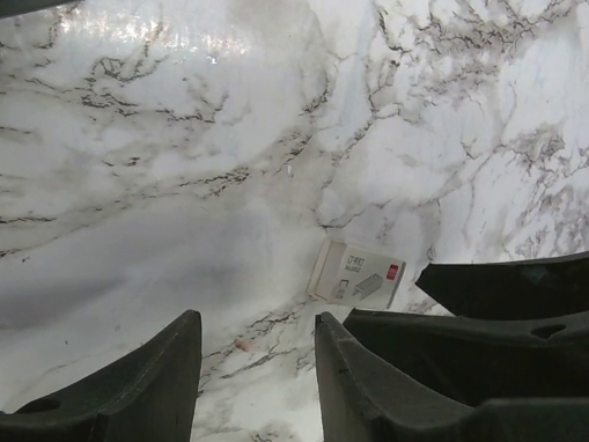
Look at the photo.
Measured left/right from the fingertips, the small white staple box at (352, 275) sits 44 millimetres right.
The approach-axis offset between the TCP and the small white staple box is 60 millimetres.
